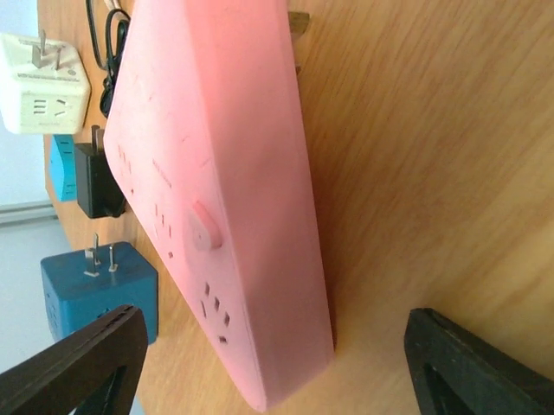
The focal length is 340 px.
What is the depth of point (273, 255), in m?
0.097
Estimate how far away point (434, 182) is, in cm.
8.7
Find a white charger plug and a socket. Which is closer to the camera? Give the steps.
White charger plug: at (45, 86), depth ~ 25.3 cm
Socket: at (220, 196), depth ~ 8.6 cm
Compare the depths: 8.6 < 25.3
Answer: socket
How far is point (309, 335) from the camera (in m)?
0.110
